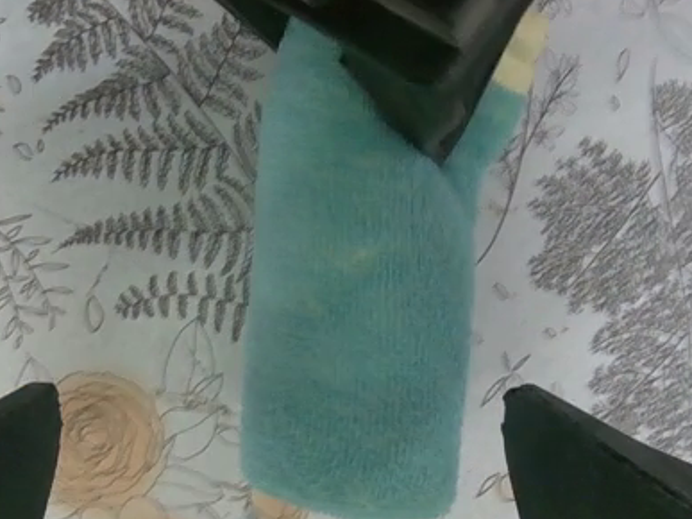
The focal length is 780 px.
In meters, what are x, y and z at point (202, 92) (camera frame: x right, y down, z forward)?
(-0.039, -0.044, 0.208)

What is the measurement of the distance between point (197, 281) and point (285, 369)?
59mm

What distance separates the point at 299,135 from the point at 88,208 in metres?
0.07

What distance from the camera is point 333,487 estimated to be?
0.16 meters

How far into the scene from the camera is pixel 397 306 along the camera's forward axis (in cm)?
16.2

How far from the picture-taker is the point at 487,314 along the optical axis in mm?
236

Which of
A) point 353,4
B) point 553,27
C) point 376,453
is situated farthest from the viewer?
point 553,27

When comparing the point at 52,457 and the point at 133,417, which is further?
the point at 133,417

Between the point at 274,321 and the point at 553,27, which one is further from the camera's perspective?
the point at 553,27

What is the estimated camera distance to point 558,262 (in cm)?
24.0

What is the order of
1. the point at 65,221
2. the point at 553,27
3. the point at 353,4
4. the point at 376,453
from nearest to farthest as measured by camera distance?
1. the point at 353,4
2. the point at 376,453
3. the point at 65,221
4. the point at 553,27

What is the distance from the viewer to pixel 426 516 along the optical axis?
0.17 meters

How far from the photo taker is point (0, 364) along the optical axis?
0.20 meters

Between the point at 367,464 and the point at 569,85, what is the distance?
134mm

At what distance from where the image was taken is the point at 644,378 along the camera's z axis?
0.828 feet

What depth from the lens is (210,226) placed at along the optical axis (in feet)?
0.69

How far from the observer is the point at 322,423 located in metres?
0.16

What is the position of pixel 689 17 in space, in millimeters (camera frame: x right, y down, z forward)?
(102, -72, 243)

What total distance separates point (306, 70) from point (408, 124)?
2.9cm

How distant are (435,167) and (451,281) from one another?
0.02 m

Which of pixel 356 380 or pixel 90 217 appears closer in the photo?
pixel 356 380

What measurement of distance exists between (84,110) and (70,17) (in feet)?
0.08

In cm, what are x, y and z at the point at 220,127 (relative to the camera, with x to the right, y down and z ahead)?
(-3.4, -3.5, 21.0)
